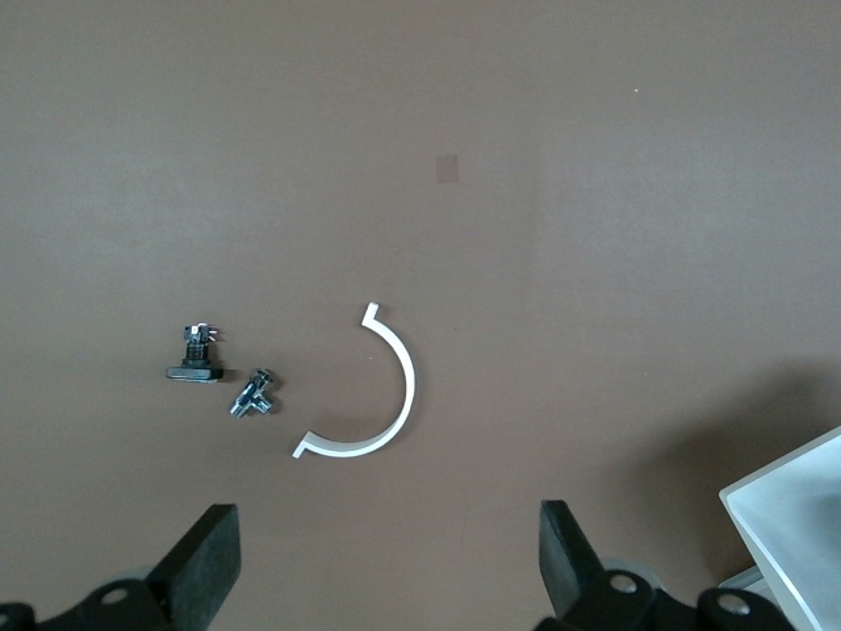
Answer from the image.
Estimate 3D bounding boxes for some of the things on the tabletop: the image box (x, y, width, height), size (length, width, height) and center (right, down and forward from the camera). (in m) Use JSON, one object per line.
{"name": "black mechanical part", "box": [167, 323, 56, 60], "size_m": [0.062, 0.054, 0.026], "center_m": [-0.249, 0.040, 0.566]}

